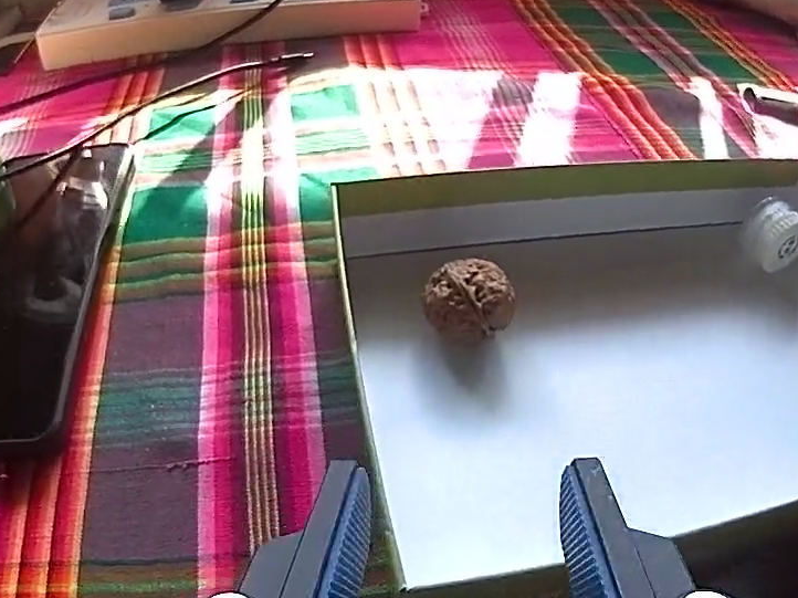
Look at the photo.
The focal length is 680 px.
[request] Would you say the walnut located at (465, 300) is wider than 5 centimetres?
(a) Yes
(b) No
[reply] (b) No
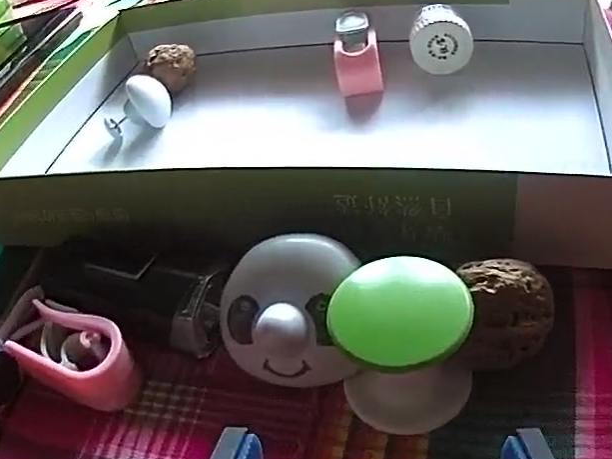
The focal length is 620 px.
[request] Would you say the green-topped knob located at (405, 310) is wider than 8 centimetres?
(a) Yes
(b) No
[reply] (b) No
